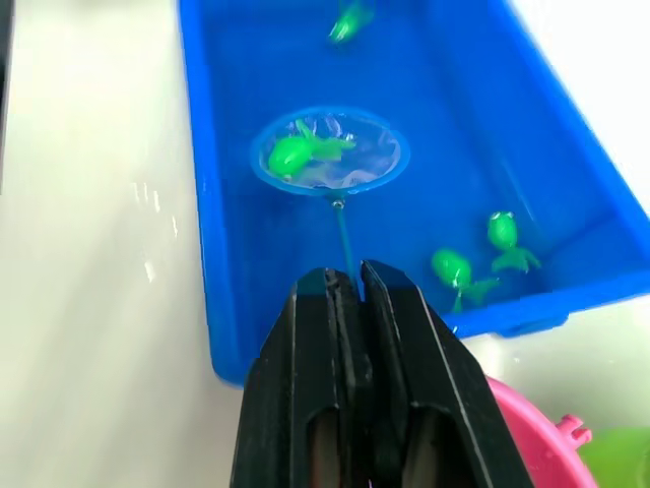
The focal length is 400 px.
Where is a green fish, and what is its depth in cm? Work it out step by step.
Location: (502, 228)
Edge pixels: (510, 212), (516, 269)
Size in the image = √((516 − 510)² + (269 − 212)²) = 57 px
Real size ≈ 3.4 cm
Distance from the camera = focal length × real size ÷ size in the image = 400 × 3.4 ÷ 57 = 23.9 cm
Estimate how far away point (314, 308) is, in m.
0.070
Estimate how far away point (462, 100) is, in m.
0.277
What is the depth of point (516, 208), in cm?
24.2
